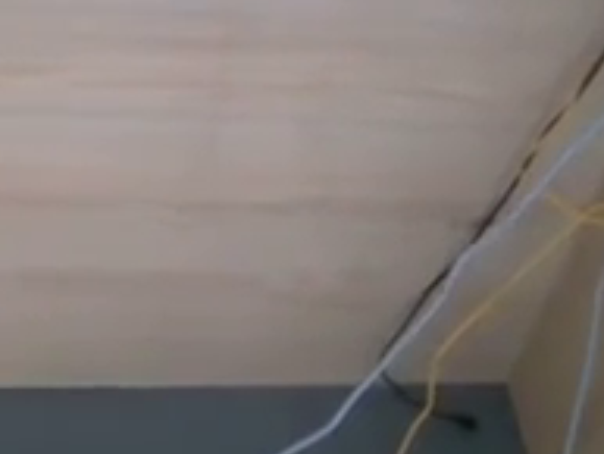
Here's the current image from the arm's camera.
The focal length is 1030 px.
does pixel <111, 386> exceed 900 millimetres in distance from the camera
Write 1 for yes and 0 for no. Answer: 1
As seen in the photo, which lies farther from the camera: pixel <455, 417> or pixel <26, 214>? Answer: pixel <455, 417>
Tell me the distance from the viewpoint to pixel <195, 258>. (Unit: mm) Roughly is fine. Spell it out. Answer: one thousand one hundred thirty-eight millimetres
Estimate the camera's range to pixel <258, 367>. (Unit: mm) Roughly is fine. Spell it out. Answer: one thousand two hundred ninety millimetres
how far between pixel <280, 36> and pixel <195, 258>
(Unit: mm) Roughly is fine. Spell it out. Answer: two hundred ninety-eight millimetres
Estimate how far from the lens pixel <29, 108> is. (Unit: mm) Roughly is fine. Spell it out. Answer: nine hundred sixty-four millimetres
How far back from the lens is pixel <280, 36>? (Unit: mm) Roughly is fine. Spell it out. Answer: nine hundred forty-six millimetres
